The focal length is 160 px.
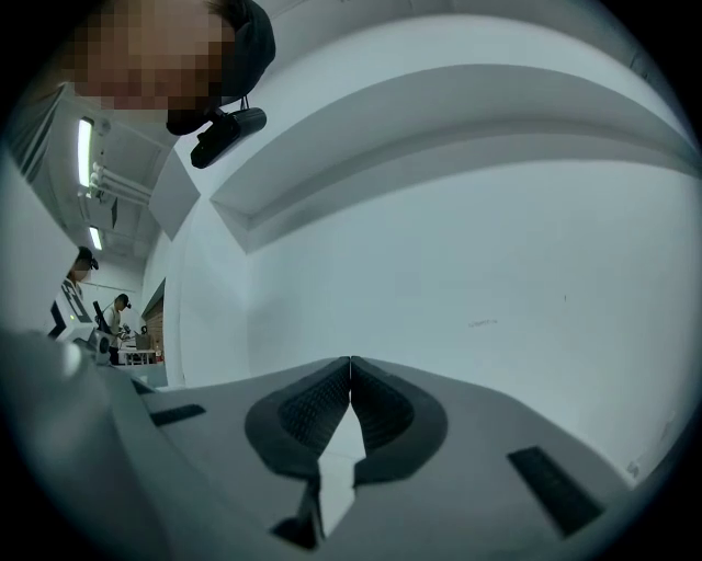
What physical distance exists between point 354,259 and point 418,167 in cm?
24.5

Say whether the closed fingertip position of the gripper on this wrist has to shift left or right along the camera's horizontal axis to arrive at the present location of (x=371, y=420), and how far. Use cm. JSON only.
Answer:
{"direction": "right", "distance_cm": 1.9}

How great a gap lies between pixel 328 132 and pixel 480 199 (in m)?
0.34

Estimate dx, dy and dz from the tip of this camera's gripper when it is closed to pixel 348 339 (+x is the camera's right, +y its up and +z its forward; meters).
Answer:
(0.005, -0.065, 0.203)

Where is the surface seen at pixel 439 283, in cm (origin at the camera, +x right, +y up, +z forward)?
(15.1, -0.8, 25.9)

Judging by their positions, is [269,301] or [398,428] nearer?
[398,428]

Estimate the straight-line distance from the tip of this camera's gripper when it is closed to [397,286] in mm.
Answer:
208

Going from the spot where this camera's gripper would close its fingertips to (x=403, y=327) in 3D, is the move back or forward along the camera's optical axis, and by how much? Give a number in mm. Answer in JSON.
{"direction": "forward", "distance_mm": 166}

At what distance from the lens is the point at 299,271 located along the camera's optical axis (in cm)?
38.6

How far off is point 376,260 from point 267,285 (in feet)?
1.01

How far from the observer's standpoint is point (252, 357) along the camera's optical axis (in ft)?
1.36

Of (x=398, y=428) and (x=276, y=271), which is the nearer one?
(x=398, y=428)

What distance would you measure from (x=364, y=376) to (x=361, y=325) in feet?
0.74

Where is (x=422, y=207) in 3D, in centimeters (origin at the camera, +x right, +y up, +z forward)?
(14.1, 13.6, 28.9)

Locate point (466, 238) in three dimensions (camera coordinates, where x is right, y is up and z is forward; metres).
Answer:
(0.204, 0.069, 0.249)

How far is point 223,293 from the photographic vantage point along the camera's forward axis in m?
0.40

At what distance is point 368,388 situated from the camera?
3.07 inches

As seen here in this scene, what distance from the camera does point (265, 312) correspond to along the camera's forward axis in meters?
0.41

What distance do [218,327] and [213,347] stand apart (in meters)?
0.06

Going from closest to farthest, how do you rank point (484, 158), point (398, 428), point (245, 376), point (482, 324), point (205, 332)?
1. point (398, 428)
2. point (482, 324)
3. point (484, 158)
4. point (205, 332)
5. point (245, 376)

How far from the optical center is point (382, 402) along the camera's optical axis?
0.07 m

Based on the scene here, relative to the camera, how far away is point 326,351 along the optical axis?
324 millimetres

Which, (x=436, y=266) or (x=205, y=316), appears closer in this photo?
(x=436, y=266)

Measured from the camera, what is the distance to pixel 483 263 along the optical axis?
9.15 inches

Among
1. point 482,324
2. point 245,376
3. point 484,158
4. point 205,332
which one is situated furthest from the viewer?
point 245,376

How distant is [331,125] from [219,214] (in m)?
0.41

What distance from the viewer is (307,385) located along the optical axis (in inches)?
2.58
